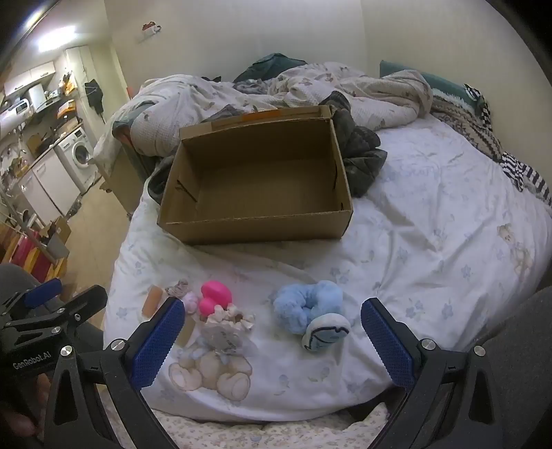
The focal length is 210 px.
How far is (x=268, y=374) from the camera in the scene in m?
0.217

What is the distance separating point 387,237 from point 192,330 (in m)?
0.336

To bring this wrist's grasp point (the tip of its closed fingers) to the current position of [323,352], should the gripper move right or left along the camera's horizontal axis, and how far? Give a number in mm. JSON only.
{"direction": "right", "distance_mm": 57}

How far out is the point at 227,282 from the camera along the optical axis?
0.309m

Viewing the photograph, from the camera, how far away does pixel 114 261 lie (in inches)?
41.09

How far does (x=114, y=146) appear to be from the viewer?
654mm

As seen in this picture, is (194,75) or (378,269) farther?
(194,75)

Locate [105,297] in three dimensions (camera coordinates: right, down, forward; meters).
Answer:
(-0.133, 0.046, 0.123)

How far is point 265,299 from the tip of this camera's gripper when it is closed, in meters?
0.164

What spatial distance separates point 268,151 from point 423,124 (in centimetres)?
75.6

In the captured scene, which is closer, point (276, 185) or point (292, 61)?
point (276, 185)

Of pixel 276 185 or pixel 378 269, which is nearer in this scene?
pixel 378 269

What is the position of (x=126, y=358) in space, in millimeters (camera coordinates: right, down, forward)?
(-58, 47, 58)

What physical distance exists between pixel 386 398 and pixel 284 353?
0.145 metres

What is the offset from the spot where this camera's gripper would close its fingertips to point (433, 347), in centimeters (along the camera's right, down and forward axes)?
(6.1, 0.6, -7.2)

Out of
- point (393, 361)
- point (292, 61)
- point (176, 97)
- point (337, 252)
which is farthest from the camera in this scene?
point (292, 61)

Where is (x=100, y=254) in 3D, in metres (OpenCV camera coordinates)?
(-1.213, 0.104, 1.108)

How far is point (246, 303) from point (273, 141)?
0.937ft

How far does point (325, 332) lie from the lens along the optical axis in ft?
0.639

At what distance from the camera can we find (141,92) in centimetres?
83.0

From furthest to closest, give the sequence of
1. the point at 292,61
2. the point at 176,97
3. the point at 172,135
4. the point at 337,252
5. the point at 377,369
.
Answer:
the point at 292,61
the point at 176,97
the point at 172,135
the point at 337,252
the point at 377,369

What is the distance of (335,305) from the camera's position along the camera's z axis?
0.708 feet

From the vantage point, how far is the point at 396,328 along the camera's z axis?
0.247 ft

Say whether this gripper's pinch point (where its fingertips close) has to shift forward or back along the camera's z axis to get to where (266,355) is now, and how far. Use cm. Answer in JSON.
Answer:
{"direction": "forward", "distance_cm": 10.3}

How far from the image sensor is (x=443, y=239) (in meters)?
0.284

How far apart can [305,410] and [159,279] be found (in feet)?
0.994

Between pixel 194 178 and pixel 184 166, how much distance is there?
0.142ft
